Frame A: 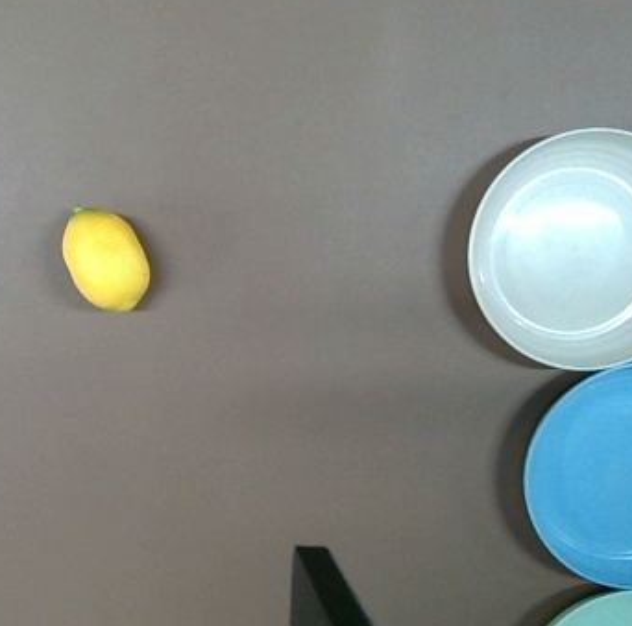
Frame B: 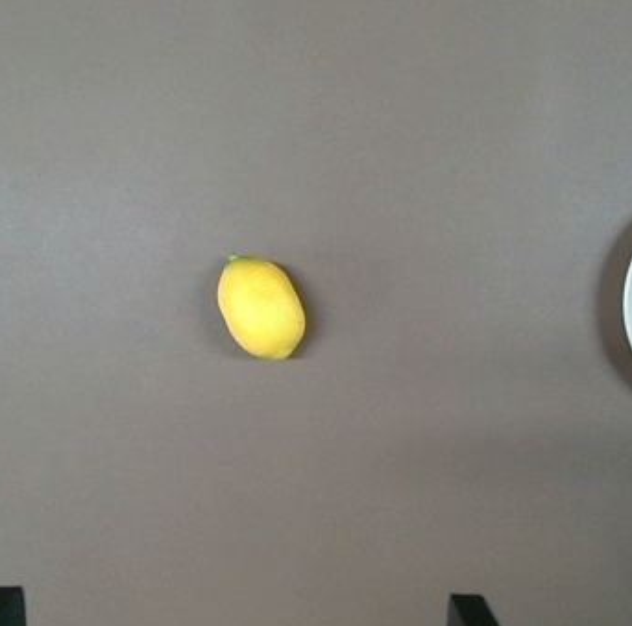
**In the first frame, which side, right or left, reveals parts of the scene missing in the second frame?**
Right.

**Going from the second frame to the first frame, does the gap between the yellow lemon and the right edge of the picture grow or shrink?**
Grow.

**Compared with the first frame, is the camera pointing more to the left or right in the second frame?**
Left.

